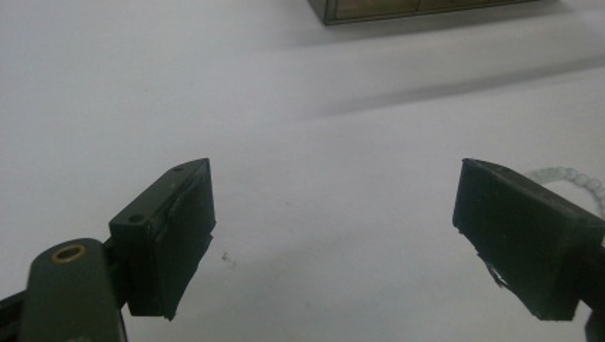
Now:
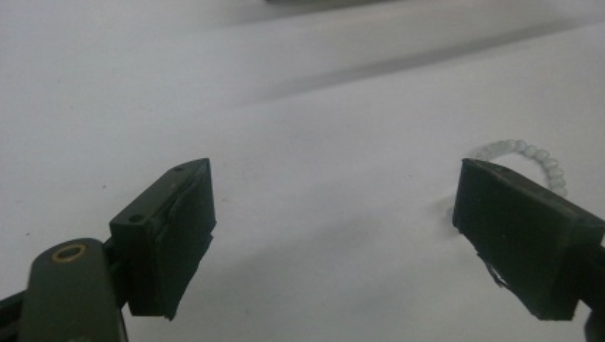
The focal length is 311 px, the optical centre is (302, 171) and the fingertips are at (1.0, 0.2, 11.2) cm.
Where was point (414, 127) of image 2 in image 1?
[463, 149]
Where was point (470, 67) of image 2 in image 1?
[519, 95]
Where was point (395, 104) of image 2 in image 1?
[446, 126]
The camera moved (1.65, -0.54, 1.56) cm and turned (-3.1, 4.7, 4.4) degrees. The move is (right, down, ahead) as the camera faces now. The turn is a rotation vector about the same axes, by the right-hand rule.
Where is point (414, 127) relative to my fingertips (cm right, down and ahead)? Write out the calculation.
In image 1: (463, 149)
Lens distortion: small, but the parallax is too slight for a reliable depth
Depth: about 17.0 cm
Right of the camera = (x - centre x) * depth / focal length = (414 - 302) * 17.0 / 311 = 6.1 cm
Down from the camera = (y - centre y) * depth / focal length = (127 - 171) * 17.0 / 311 = -2.4 cm
Offset = (right, down, depth) - fingertips = (6.1, -2.4, 17.0) - (1.0, 0.2, 11.2) = (5.1, -2.6, 5.8) cm
If I closed now, would that point be between the fingertips? no
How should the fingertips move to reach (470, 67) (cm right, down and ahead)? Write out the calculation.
In image 1: (519, 95)
Lens distortion: small, but the parallax is too slight for a reliable depth
Depth: about 20.1 cm
Right of the camera = (x - centre x) * depth / focal length = (470 - 302) * 20.1 / 311 = 10.9 cm
Down from the camera = (y - centre y) * depth / focal length = (67 - 171) * 20.1 / 311 = -6.7 cm
Offset = (right, down, depth) - fingertips = (10.9, -6.7, 20.1) - (1.0, 0.2, 11.2) = (9.9, -6.9, 8.9) cm
If I closed now, would that point be between the fingertips? no
